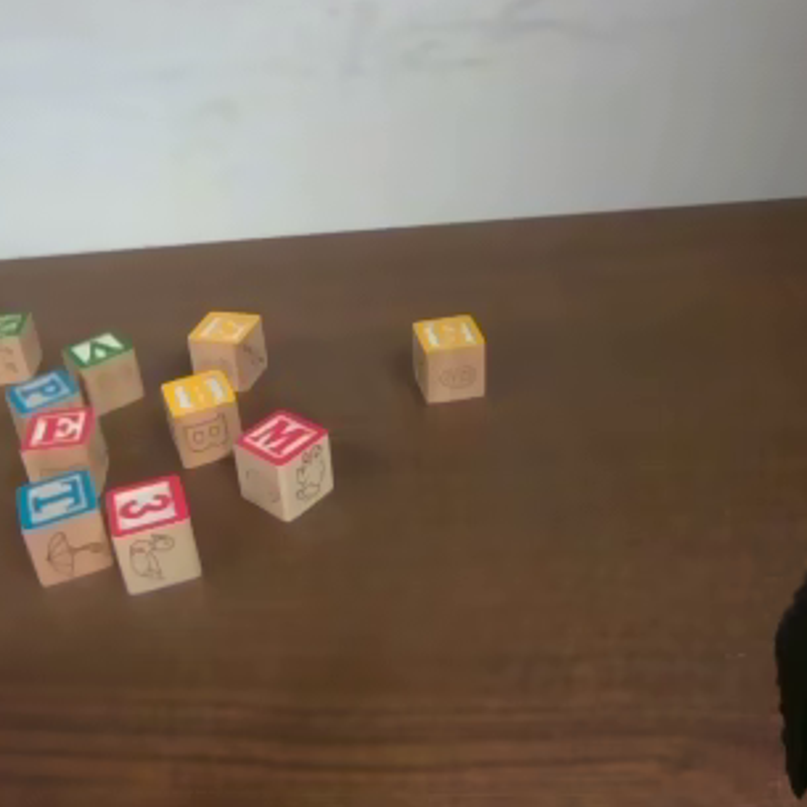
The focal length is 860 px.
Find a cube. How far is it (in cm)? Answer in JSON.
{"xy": [451, 371], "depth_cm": 42.4}
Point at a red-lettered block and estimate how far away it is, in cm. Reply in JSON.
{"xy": [152, 530], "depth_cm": 33.0}
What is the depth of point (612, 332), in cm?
47.1
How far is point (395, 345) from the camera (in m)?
0.48
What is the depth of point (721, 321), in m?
0.47
